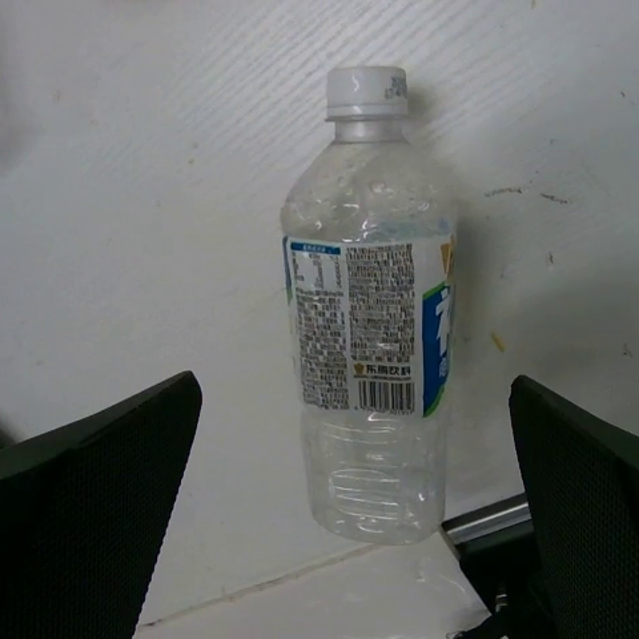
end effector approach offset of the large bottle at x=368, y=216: 6.4cm
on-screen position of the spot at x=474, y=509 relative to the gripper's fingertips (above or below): below
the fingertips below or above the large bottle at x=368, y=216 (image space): below
